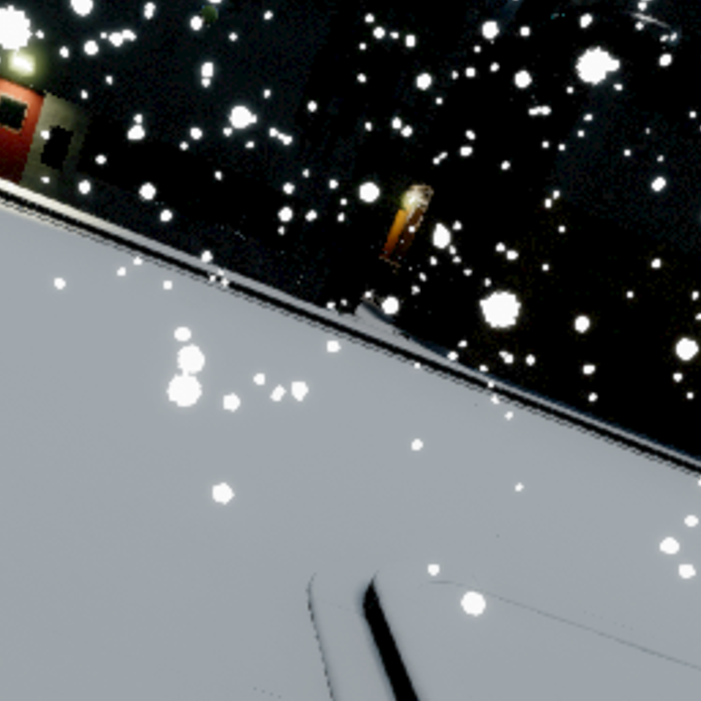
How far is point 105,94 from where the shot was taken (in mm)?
22659

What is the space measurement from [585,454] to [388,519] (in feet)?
39.1

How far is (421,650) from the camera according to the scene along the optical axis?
517 cm

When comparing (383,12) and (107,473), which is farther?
(383,12)

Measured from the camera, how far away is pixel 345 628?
5.56 m

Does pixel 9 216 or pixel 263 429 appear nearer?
pixel 263 429

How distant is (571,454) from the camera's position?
61.6ft

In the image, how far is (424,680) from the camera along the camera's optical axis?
480 centimetres

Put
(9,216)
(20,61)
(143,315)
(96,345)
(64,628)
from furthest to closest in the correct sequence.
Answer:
1. (20,61)
2. (9,216)
3. (143,315)
4. (96,345)
5. (64,628)

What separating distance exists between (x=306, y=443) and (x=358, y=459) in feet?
2.36

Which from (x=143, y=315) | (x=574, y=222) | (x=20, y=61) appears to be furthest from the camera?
(x=574, y=222)

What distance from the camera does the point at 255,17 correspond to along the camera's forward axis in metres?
23.0

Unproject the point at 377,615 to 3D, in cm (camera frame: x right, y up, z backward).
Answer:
(17, -179, -574)

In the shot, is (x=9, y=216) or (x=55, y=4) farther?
(x=55, y=4)

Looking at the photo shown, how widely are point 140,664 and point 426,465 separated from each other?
25.9ft

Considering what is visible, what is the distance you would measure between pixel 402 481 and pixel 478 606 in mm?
5150

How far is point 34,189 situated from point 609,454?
15.9 metres

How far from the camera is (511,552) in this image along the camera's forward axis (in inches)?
371

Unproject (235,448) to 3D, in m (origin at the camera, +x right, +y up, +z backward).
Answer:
(-1.20, -1.03, -8.83)

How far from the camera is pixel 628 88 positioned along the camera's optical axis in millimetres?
24714

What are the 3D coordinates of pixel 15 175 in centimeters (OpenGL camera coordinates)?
(-880, 445, -2265)

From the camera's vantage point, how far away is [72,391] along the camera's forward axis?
8.33 metres

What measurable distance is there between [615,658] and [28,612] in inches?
177
